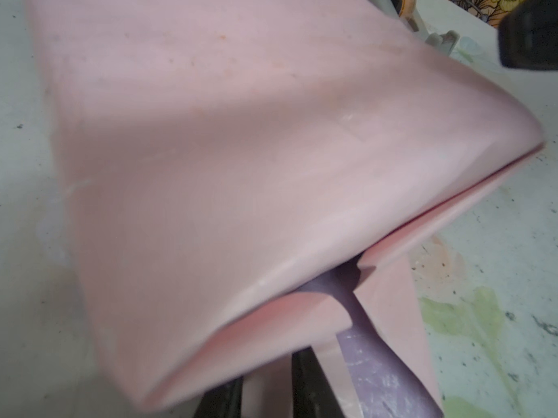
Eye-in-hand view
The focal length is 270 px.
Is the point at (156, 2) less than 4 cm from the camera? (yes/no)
no
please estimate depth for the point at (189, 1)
roughly 8.8 cm
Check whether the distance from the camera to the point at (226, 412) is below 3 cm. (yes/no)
no
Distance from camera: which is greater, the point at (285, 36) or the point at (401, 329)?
the point at (401, 329)
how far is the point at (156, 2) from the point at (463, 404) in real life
roughly 18.5 cm
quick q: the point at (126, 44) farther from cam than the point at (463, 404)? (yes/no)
no
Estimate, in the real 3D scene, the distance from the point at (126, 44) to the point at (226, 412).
roughly 9.3 cm
